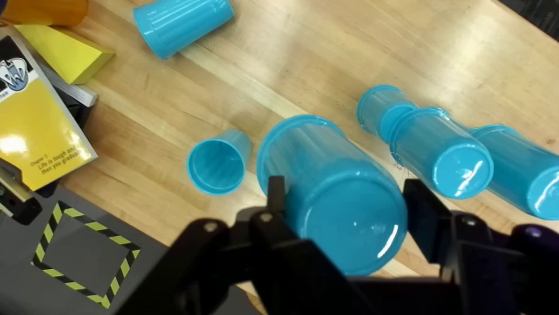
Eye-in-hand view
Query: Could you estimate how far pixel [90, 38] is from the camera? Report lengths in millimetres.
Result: 534 millimetres from the camera.
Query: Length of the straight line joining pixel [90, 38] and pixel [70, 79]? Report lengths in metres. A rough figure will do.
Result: I'd say 0.07 metres.
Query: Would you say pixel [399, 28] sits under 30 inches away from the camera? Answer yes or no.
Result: Yes
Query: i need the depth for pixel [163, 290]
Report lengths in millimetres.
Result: The camera is 86 millimetres from pixel [163, 290].
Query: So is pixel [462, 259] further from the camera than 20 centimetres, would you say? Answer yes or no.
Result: No
